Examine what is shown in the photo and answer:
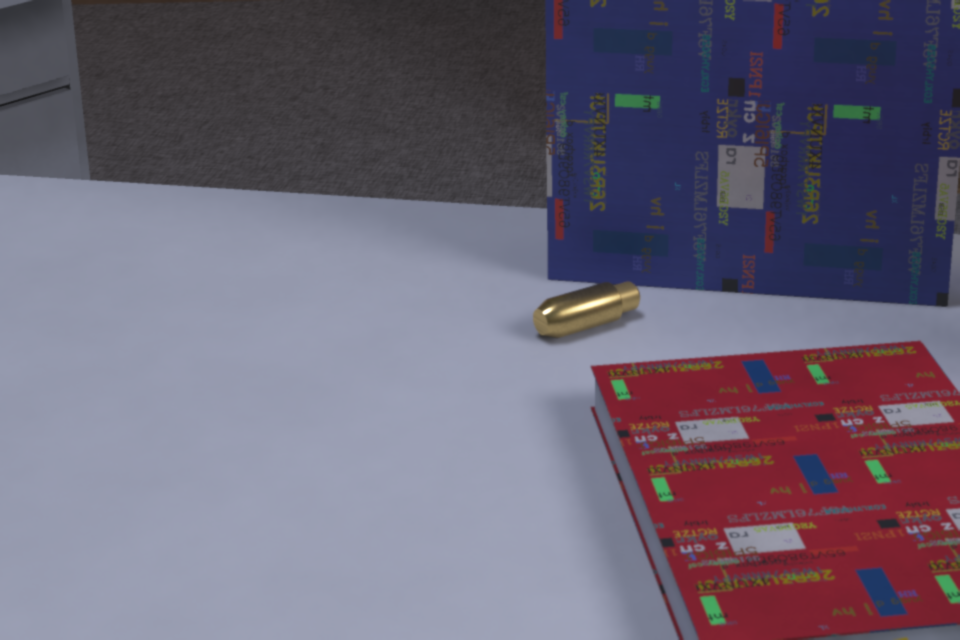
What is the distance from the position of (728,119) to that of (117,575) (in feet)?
1.21

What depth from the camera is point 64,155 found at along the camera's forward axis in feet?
7.13

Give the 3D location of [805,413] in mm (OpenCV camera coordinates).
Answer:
(134, 38, 861)

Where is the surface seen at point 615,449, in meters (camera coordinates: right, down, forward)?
(0.056, 0.053, 0.866)

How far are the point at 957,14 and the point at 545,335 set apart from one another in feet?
0.77

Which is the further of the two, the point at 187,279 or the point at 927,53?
the point at 187,279

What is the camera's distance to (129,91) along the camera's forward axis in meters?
3.33

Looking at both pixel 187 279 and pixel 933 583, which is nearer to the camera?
pixel 933 583

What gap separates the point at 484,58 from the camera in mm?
3447

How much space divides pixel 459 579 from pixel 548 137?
0.940 ft

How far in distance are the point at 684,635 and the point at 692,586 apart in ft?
0.06

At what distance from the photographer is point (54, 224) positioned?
1.12 metres

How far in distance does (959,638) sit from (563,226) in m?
0.36

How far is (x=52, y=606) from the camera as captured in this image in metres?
0.78

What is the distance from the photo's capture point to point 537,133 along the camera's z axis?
3.12m

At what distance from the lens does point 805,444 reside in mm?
837

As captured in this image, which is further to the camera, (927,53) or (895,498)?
(927,53)

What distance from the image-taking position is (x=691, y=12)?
0.96 metres

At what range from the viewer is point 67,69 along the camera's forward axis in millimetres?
2144

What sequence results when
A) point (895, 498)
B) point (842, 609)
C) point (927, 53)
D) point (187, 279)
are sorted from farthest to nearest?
point (187, 279), point (927, 53), point (895, 498), point (842, 609)

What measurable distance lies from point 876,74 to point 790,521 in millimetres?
265

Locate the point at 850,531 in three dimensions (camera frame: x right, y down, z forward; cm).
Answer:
(13.7, 7.8, 77.6)

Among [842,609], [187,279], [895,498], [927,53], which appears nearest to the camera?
[842,609]
